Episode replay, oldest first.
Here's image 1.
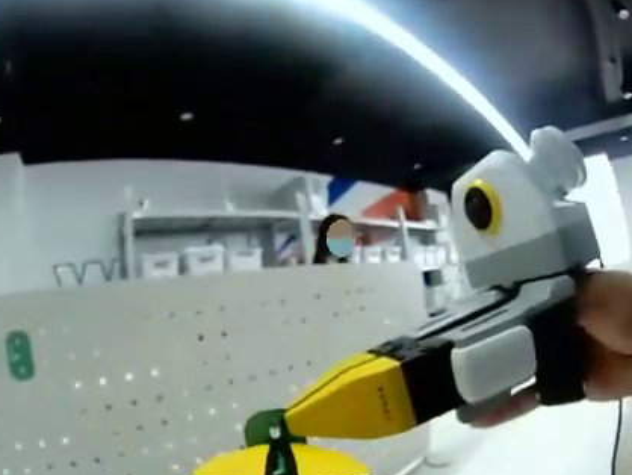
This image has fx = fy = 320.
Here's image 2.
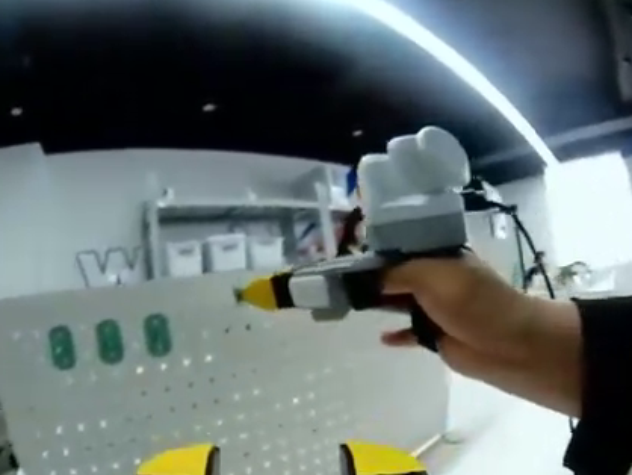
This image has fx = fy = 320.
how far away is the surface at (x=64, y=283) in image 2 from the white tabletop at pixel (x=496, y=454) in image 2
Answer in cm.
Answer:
285.6
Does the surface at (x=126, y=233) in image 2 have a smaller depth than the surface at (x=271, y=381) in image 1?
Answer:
No
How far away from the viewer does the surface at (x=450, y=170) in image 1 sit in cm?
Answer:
465.7
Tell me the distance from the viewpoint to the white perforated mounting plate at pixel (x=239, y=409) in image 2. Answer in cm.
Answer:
31.9
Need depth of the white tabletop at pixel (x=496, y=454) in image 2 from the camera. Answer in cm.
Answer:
41.8
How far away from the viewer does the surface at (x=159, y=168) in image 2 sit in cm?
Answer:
268.0
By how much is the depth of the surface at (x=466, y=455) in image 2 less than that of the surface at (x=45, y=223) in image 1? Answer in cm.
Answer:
153.5
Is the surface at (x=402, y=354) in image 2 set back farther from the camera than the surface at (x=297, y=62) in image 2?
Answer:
No
